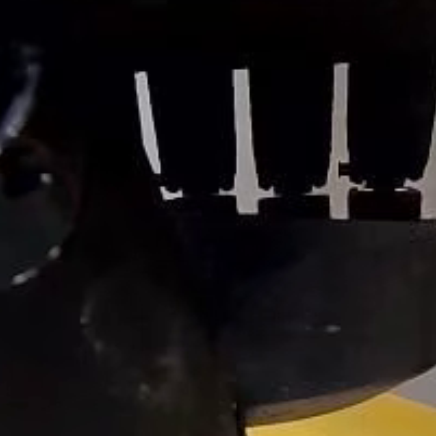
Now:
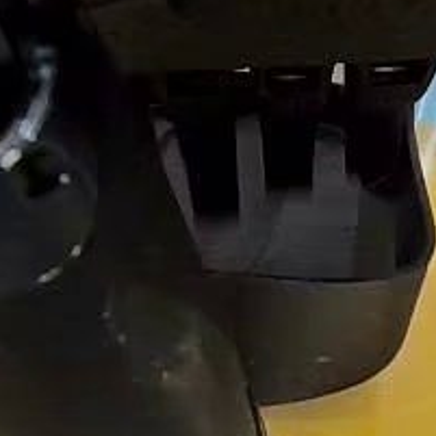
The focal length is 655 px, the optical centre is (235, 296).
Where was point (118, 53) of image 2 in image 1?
on the gripper
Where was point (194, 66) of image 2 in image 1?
on the gripper
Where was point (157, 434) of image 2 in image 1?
on the gripper
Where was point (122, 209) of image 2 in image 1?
on the gripper
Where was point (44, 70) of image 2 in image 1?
on the gripper
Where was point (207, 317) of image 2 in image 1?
on the gripper
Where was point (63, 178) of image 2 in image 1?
on the gripper
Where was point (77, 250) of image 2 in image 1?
on the gripper
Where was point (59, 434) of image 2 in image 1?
on the gripper
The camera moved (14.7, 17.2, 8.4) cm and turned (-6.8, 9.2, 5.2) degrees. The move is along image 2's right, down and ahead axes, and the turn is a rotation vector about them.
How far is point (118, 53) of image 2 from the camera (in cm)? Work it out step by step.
In image 1: it moves with the camera, so can't triangulate
Depth by eye ≈ 6.5 cm
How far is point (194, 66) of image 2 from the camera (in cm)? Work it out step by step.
In image 1: it moves with the camera, so can't triangulate
Depth by eye ≈ 7.1 cm
